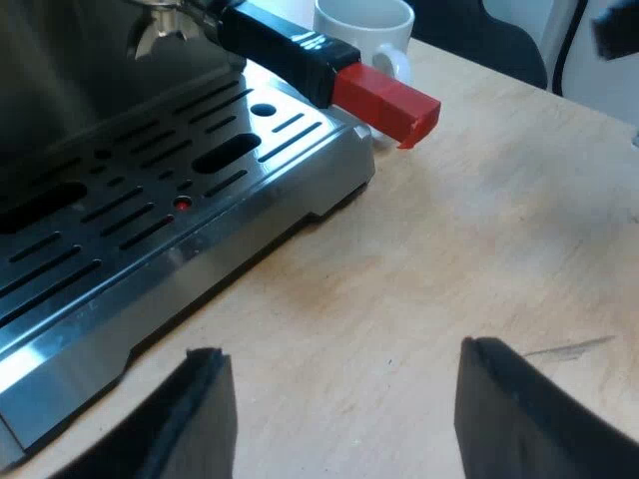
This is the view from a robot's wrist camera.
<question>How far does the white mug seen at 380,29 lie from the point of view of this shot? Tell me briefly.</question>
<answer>It's roughly 18.2 inches from the lens.</answer>
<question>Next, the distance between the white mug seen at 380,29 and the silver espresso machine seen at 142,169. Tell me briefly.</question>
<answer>It comes to 8.4 inches.</answer>
